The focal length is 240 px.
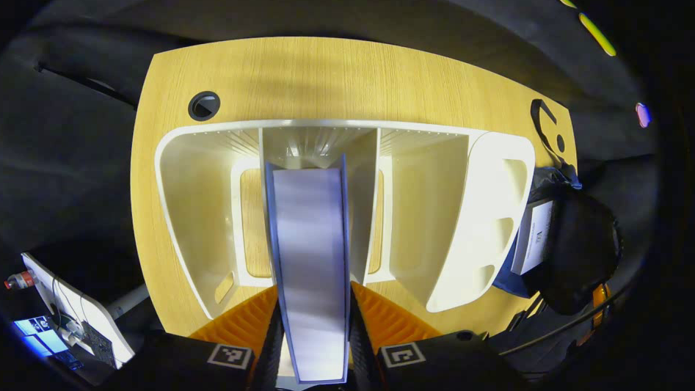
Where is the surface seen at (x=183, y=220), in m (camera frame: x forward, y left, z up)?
(0.163, 0.138, -0.026)

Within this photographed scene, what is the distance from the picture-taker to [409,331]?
8.9 centimetres

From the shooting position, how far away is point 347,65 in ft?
1.037

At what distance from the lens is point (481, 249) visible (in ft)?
0.733

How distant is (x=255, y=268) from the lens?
1.040ft

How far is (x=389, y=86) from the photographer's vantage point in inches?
13.14

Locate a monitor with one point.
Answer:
(42,337)

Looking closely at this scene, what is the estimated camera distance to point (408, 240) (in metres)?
0.293

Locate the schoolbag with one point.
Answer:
(577, 247)

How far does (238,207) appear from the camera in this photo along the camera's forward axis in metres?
0.301

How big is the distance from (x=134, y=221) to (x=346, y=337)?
1.274ft

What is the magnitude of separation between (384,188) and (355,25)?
297mm

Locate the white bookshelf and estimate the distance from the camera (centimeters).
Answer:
(202,218), 20.7 centimeters

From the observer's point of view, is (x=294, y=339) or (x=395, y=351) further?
(x=294, y=339)

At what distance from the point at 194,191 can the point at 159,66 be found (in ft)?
1.038

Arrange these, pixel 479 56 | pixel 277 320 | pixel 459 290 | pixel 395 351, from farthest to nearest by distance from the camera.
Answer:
pixel 479 56
pixel 459 290
pixel 277 320
pixel 395 351

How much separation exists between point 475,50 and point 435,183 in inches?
13.06

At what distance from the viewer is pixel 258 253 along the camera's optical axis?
12.45 inches

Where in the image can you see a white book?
[536,236]

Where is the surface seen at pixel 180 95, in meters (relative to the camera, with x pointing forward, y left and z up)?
(0.267, 0.257, 0.180)

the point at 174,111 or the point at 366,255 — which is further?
the point at 174,111
